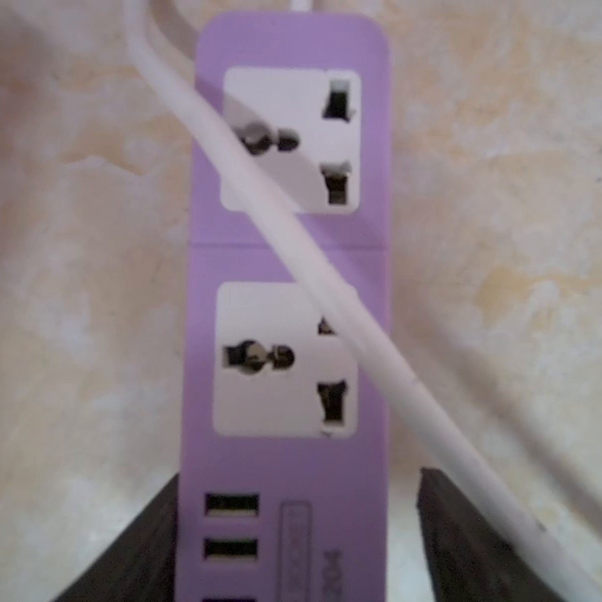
What's the fingertip-to-target distance if the target is the purple power strip (cm)?
roughly 2.3 cm

